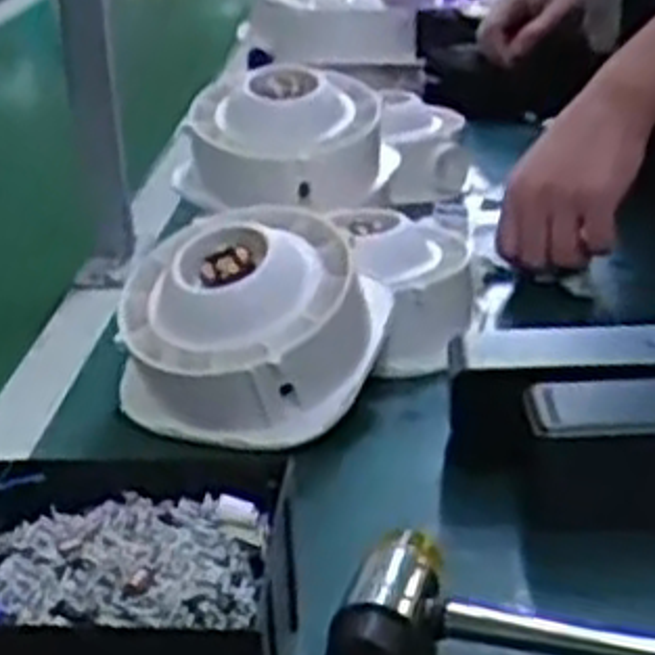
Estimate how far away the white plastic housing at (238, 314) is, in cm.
74.7
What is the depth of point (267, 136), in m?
0.913
